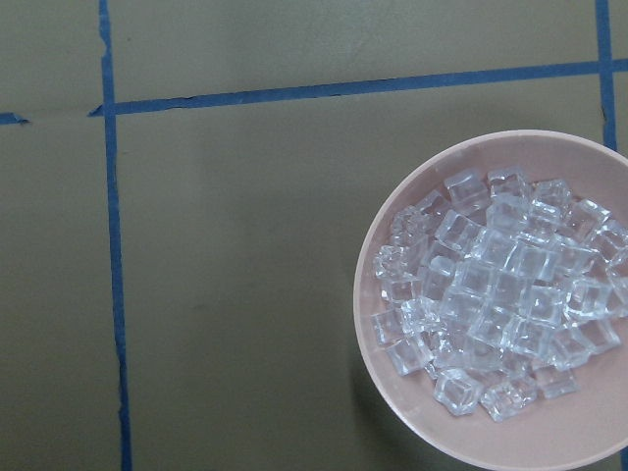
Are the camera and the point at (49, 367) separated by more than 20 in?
No
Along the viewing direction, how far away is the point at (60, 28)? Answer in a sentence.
The camera sees the point at (60, 28) at a depth of 15.3 in.
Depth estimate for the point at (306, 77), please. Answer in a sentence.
The distance between the lens and the point at (306, 77) is 14.6 in.
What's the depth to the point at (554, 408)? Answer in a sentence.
The estimated depth of the point at (554, 408) from the camera is 12.2 in.
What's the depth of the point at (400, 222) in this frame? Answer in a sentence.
The point at (400, 222) is at a depth of 12.5 in.
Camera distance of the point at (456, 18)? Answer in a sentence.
The distance between the camera and the point at (456, 18) comes out to 14.3 in.
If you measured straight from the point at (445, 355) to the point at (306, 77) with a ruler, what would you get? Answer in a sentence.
As the crow flies, the point at (445, 355) to the point at (306, 77) is 9.5 in.
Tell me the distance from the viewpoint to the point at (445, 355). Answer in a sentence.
The camera sees the point at (445, 355) at a depth of 12.4 in.
